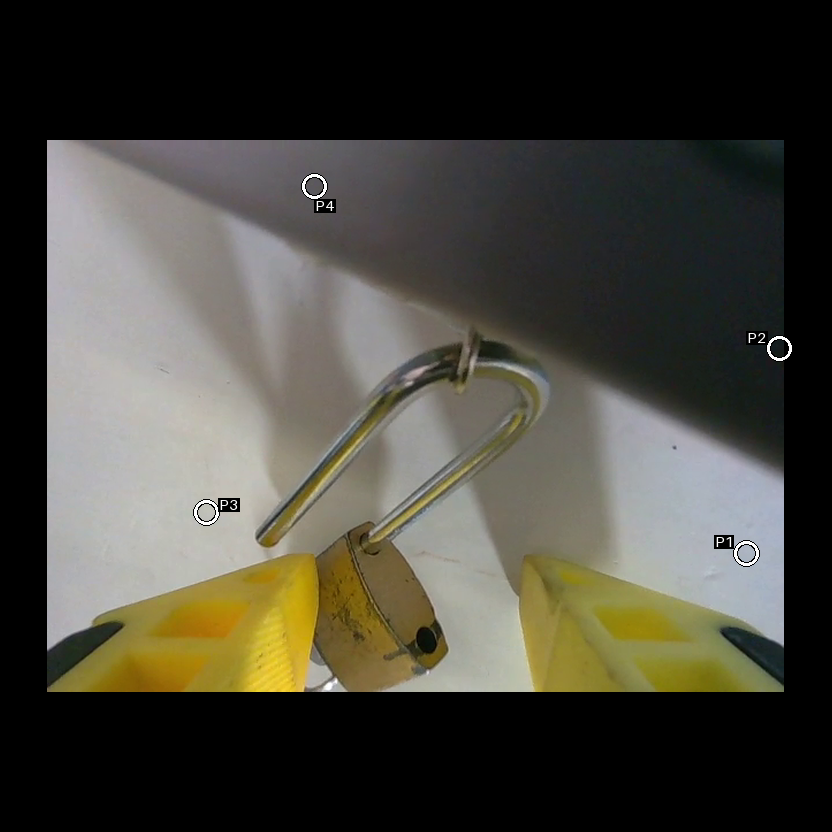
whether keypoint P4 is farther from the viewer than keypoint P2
yes
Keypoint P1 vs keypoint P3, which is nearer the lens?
keypoint P1
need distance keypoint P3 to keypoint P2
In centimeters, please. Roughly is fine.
13 centimetres
